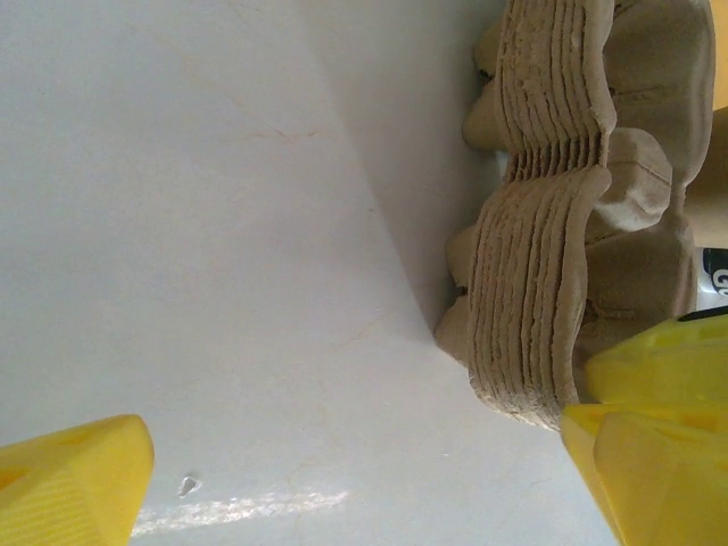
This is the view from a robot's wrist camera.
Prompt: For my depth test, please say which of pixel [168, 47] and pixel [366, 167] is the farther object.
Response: pixel [366, 167]

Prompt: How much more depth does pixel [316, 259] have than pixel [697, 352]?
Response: 0.054 m

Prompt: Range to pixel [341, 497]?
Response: 0.194 m

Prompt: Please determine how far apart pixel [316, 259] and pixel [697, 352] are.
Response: 0.134 m

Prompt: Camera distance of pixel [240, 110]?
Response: 0.168 m

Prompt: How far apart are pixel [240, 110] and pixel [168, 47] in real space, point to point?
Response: 0.031 m

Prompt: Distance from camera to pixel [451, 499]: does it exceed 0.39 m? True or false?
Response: false

